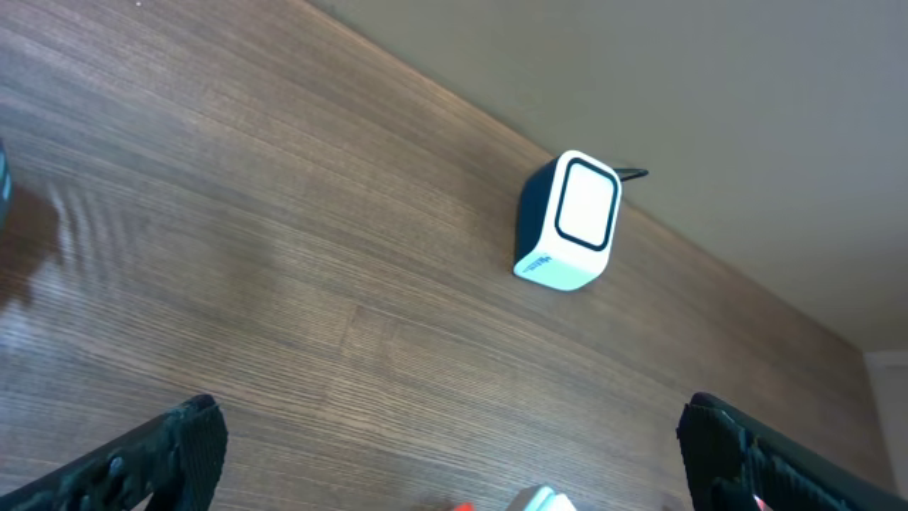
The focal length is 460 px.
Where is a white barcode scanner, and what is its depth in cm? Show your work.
Position in the image: (572, 192)
Endpoints: (540, 282), (595, 159)
Apparent span = √((595 - 540)² + (282 - 159)²) = 135 px
Actual span ≈ 13.8 cm
Distance = focal length × actual span / apparent span = 460 × 13.8 / 135 = 47.0 cm
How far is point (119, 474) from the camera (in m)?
0.066
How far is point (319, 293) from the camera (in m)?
0.373
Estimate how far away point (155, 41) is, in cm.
37.6
